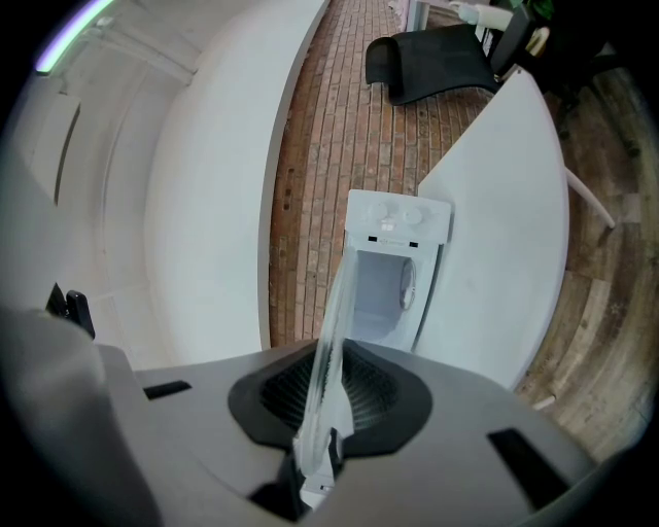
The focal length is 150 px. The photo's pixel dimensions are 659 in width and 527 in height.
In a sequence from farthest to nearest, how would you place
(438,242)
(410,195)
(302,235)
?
(302,235) > (410,195) > (438,242)

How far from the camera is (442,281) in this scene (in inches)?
13.38

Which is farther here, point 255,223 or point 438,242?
point 255,223

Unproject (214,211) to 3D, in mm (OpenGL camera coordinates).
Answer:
(-666, 291, -748)

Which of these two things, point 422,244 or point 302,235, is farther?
point 302,235

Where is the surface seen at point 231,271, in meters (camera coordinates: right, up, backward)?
(-0.551, -0.049, -0.774)

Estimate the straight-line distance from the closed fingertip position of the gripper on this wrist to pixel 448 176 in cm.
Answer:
51.1

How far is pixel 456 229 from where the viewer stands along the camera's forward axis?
0.30 meters

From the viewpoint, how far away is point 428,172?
2.017 feet

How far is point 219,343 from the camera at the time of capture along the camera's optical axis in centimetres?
91.3

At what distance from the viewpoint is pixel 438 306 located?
33.6 cm

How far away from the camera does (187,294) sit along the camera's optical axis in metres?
0.92

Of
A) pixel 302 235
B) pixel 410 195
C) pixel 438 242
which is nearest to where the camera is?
pixel 438 242

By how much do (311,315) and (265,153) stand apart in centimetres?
89.1

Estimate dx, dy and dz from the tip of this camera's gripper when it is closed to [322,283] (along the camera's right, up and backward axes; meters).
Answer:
(-0.037, -0.060, -0.711)

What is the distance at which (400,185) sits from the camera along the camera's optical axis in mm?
658

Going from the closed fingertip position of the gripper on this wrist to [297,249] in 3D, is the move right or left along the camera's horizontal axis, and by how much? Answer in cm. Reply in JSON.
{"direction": "left", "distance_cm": 17.6}

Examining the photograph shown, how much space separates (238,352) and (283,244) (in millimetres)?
799

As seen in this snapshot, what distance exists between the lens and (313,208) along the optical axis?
0.77m

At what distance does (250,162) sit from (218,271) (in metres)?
0.63

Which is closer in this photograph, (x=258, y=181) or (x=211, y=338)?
(x=258, y=181)

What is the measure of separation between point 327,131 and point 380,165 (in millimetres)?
345

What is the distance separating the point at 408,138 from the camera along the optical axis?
0.61m

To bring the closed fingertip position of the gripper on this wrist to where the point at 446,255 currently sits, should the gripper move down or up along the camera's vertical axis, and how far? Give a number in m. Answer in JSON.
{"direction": "up", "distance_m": 0.069}

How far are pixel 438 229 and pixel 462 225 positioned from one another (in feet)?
0.18

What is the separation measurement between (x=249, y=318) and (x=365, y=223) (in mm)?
808

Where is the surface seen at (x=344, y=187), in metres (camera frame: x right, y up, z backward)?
(0.065, 0.365, -0.718)
